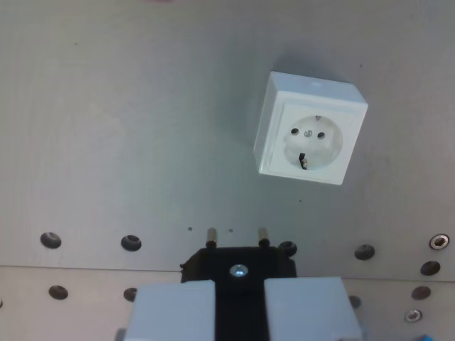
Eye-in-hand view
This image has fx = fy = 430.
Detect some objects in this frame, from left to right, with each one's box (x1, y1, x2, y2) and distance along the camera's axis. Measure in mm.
white power socket: [254, 72, 368, 185]; 302 mm
metal screw: [405, 310, 422, 323]; 435 mm
metal screw: [429, 234, 449, 250]; 392 mm

